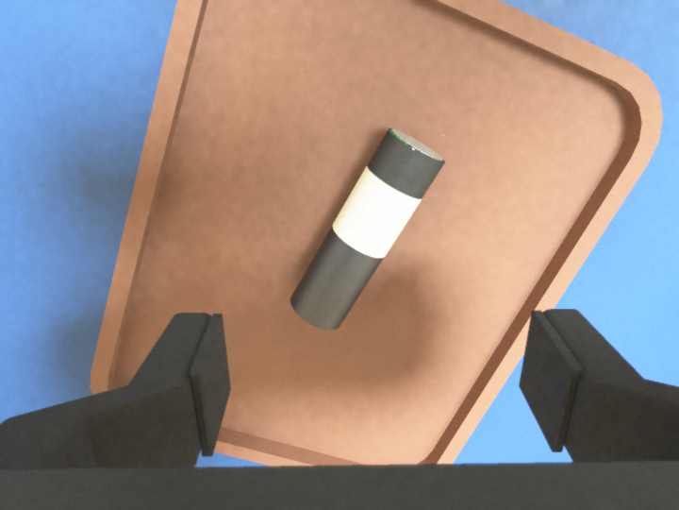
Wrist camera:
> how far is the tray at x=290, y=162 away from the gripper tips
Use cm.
7.8 cm
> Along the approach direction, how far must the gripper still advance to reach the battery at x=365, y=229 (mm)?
48 mm
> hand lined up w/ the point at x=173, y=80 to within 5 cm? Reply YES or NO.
NO
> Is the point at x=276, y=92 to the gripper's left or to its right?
left
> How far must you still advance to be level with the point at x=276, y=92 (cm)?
6.7 cm
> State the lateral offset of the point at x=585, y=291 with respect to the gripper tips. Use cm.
right 9.0 cm
